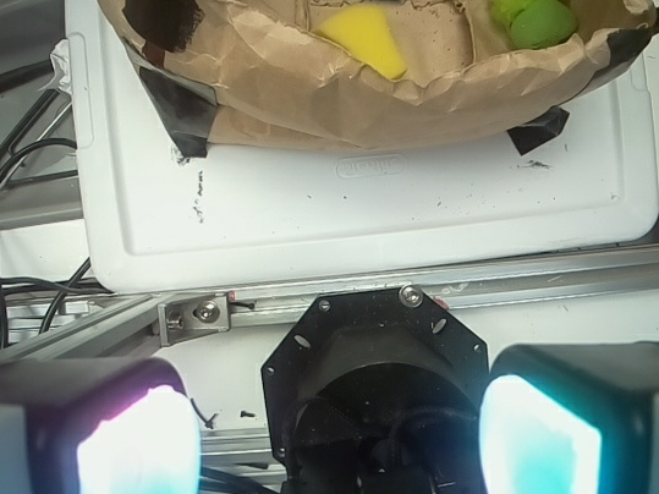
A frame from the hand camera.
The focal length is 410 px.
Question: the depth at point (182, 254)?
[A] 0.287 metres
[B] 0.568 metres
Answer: [A] 0.287 metres

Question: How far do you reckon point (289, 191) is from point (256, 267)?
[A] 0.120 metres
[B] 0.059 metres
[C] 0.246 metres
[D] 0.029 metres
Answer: [B] 0.059 metres

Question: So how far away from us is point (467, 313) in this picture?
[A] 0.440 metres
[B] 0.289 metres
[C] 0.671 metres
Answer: [B] 0.289 metres

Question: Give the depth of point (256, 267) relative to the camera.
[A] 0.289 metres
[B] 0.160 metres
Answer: [A] 0.289 metres

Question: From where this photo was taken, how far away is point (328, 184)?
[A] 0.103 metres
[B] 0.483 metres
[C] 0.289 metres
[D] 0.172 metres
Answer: [C] 0.289 metres

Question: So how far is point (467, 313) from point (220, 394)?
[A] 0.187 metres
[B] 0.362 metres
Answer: [A] 0.187 metres

